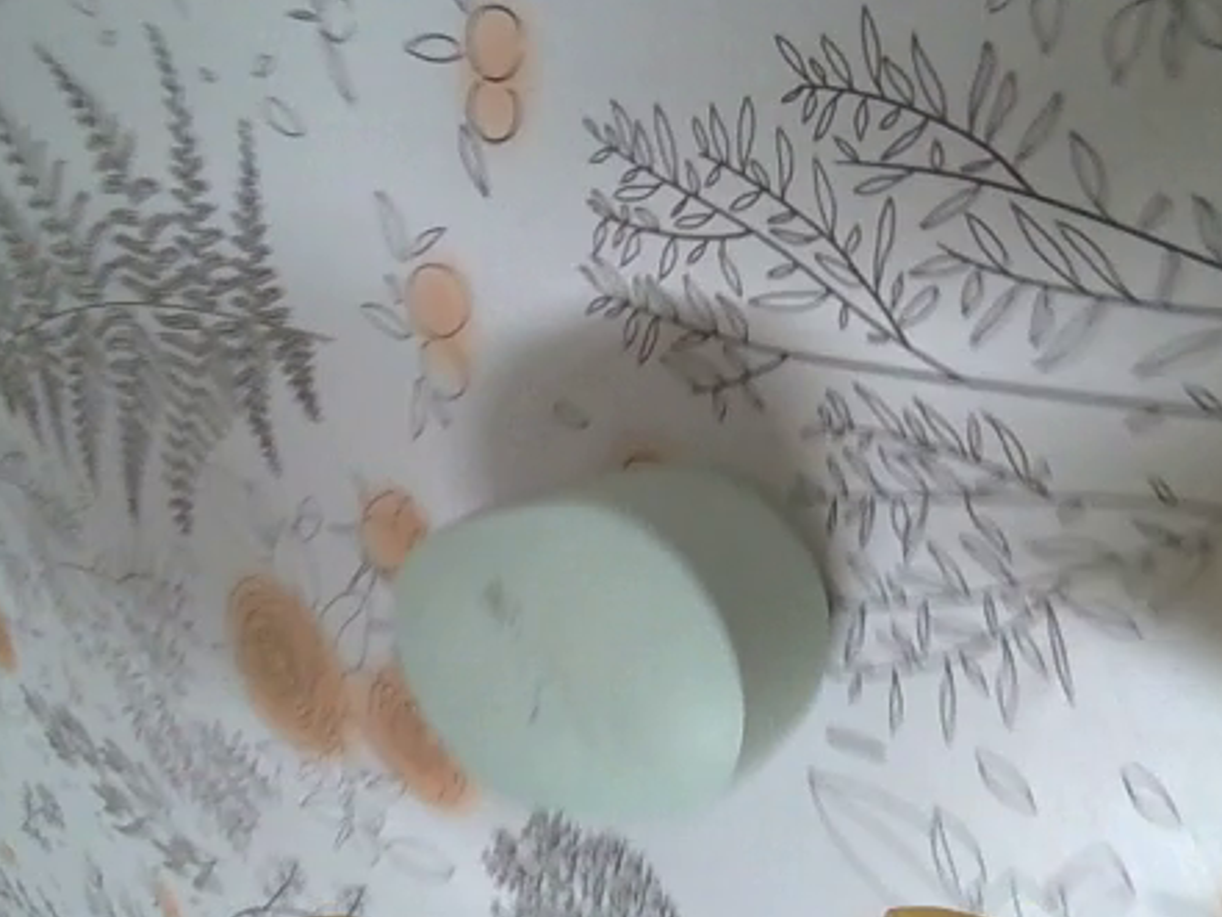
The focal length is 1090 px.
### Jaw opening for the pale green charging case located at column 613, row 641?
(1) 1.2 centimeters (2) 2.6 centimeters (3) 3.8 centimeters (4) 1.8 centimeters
(3) 3.8 centimeters

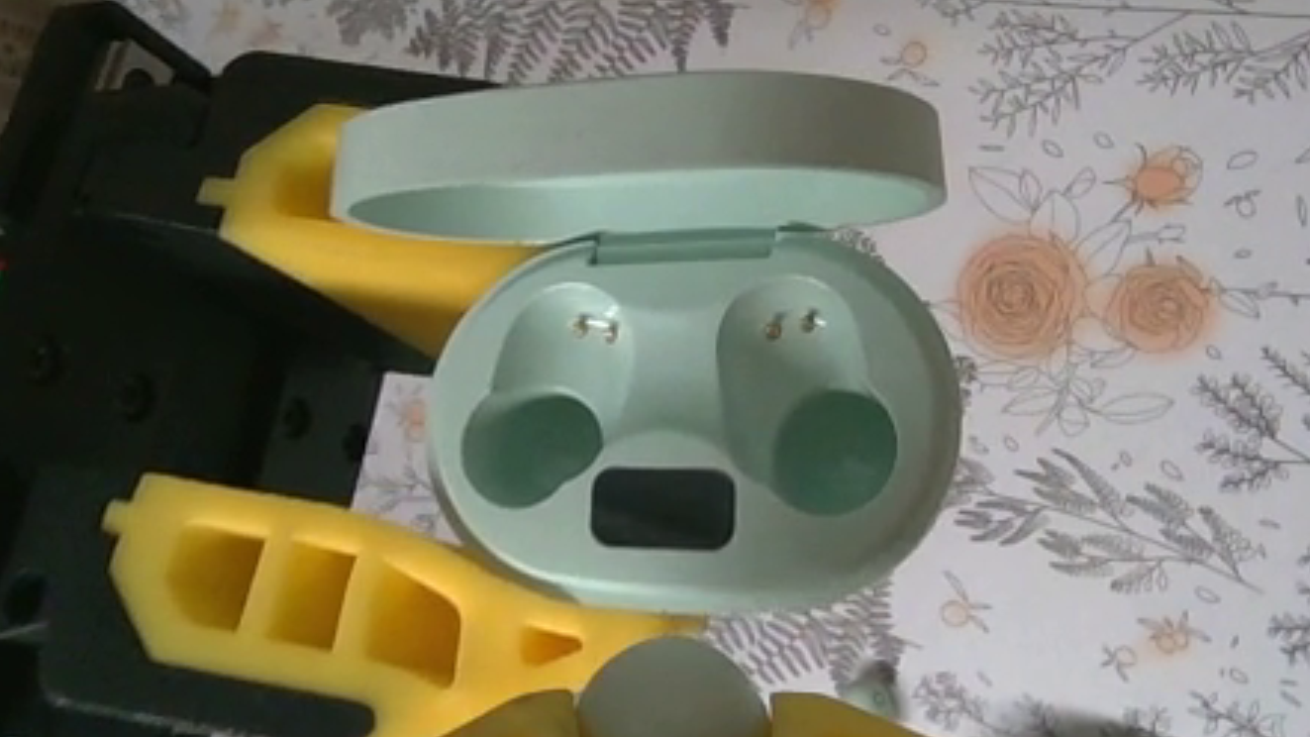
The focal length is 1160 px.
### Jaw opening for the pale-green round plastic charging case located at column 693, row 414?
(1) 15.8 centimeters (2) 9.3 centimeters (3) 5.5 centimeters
(3) 5.5 centimeters

